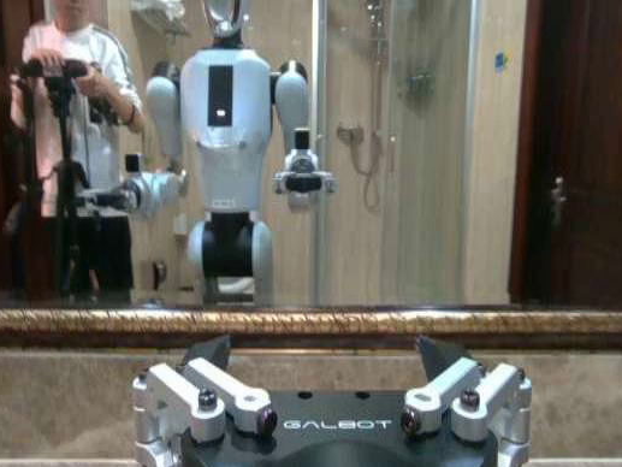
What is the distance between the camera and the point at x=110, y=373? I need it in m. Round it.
0.52
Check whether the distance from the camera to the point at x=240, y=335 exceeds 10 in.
yes
